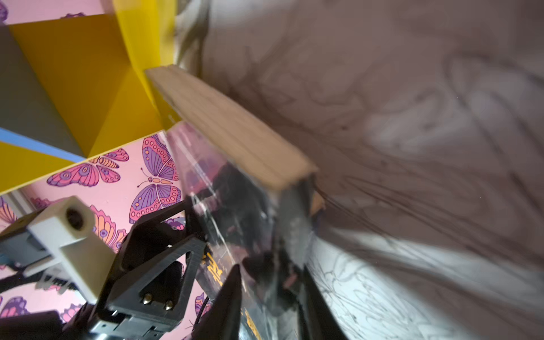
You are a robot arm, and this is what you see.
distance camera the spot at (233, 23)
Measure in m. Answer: Somewhere near 0.083 m.
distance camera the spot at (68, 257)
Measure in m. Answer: Somewhere near 0.158 m.
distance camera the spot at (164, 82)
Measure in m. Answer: Somewhere near 0.096 m.
